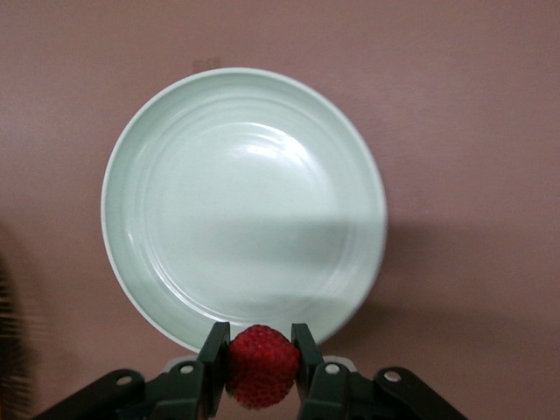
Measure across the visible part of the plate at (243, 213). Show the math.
Real span ≈ 19.1 cm
Edge pixels: (101, 217), (384, 197)
Apparent span = √((384 - 101)² + (217 - 197)²) = 284 px
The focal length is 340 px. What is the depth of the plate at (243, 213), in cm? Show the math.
Distance = focal length · real span / apparent span = 340 · 19.1 / 284 = 22.9 cm
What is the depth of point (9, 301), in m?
0.297
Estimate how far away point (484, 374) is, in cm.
22.7
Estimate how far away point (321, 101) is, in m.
0.209
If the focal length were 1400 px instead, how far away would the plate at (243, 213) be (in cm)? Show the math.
Distance = focal length · real span / apparent span = 1400 · 19.1 / 284 = 94.2 cm
